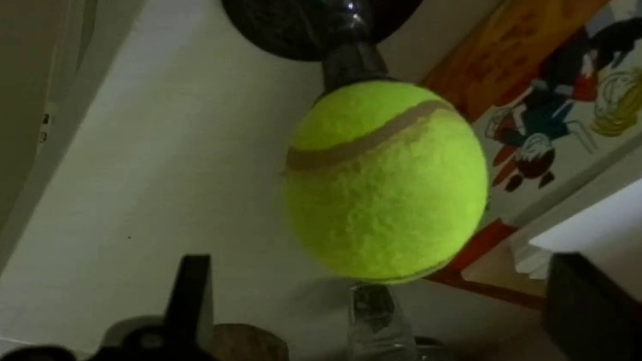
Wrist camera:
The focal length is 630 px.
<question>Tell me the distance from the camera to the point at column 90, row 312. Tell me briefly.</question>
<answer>Roughly 0.487 metres from the viewpoint.</answer>
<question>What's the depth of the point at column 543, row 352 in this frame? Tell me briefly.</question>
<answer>Approximately 0.573 metres.</answer>
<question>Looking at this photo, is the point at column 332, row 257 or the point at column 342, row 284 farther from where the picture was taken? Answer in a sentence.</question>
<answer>The point at column 342, row 284 is further away.</answer>
